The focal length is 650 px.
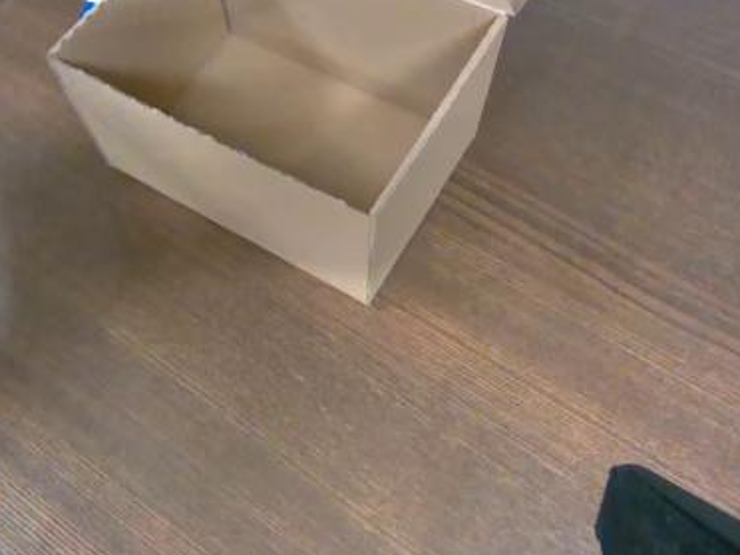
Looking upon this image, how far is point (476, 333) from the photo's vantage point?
1.185 feet

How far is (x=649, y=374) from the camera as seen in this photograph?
35.4 cm

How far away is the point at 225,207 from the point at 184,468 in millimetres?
141

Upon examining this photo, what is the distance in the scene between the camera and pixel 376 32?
0.373 m

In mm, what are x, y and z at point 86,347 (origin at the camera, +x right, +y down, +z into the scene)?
(-162, 40, 354)

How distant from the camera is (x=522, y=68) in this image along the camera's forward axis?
0.432 metres

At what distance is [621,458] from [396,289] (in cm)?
14.1

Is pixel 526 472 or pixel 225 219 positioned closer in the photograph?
pixel 526 472

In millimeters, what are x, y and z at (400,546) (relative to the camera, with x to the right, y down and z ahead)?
(14, 130, 320)

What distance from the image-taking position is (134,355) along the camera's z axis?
35.3 cm

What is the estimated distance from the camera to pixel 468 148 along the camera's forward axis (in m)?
0.407

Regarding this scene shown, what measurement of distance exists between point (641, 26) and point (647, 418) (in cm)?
26.2

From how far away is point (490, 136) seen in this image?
411 millimetres

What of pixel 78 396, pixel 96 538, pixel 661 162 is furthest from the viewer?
pixel 661 162

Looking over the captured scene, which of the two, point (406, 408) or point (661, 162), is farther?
point (661, 162)

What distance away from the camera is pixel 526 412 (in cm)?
34.5

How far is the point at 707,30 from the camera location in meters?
0.445

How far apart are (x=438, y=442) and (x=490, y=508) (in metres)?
0.039

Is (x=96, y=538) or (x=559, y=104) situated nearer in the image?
(x=96, y=538)

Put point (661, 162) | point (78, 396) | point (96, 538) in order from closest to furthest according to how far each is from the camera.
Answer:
point (96, 538), point (78, 396), point (661, 162)

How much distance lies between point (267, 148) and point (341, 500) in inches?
8.50

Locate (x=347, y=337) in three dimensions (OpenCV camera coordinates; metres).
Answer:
(-0.014, 0.033, 0.360)

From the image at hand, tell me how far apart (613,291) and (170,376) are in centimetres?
24.9
